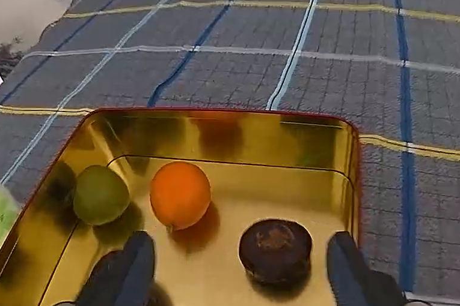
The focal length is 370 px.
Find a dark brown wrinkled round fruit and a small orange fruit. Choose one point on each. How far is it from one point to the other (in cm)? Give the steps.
Dark brown wrinkled round fruit: at (275, 251), depth ≈ 17.6 cm
Small orange fruit: at (180, 194), depth ≈ 20.2 cm
Offset across the image ≈ 5.6 cm
Depth offset = 20.2 - 17.6 = 2.6 cm
Distance = sqrt(offset across the image^2 + depth offset^2) = sqrt(5.6^2 + 2.6^2) = 6.2 cm
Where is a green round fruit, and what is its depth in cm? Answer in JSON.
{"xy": [100, 194], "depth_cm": 21.1}
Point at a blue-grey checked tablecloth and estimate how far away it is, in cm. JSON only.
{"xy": [303, 61], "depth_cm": 32.7}
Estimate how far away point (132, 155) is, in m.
0.258
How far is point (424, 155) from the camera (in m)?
0.232
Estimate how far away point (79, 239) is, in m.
0.222
